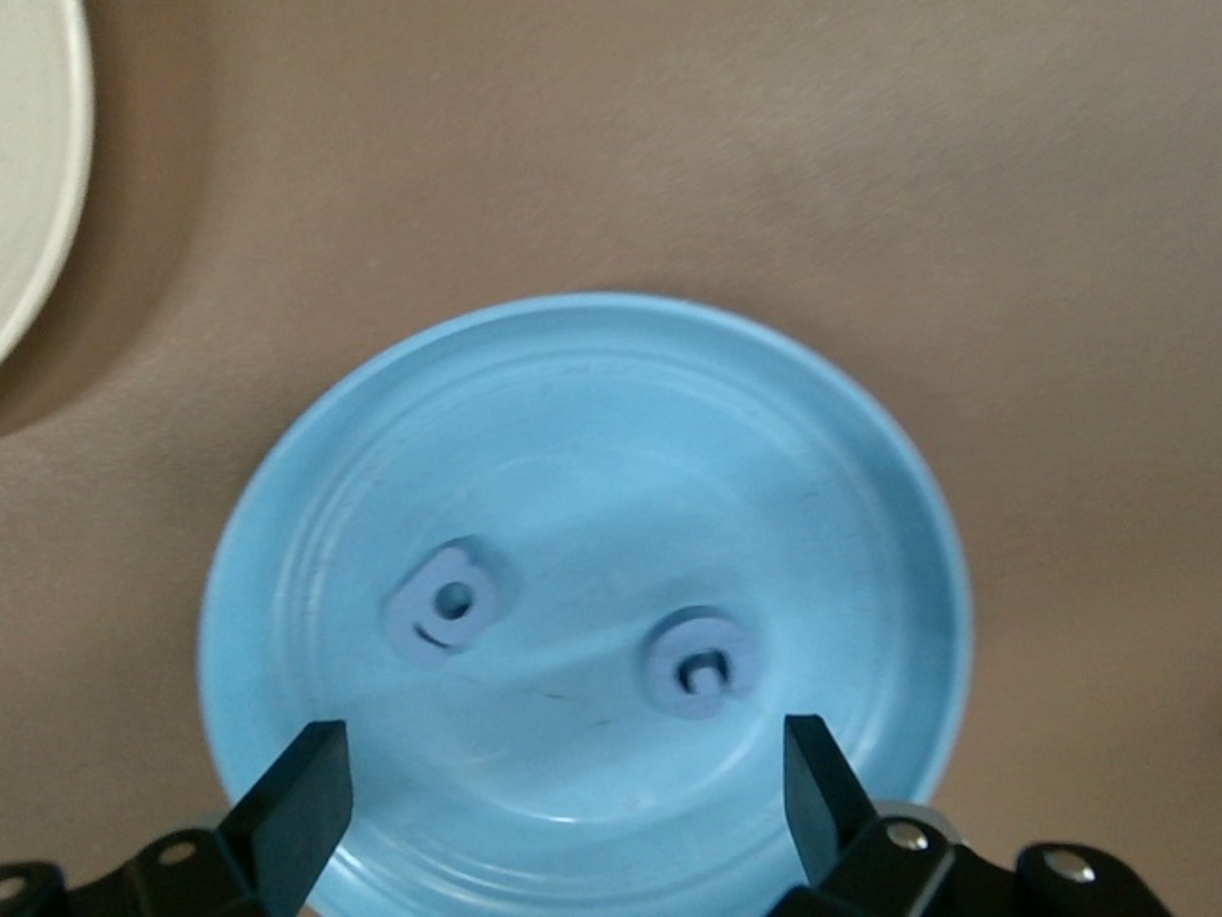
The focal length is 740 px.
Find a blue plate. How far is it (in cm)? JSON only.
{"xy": [562, 491], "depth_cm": 20.0}
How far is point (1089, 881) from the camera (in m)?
0.091
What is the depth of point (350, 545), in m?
0.194
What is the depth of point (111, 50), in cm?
17.5
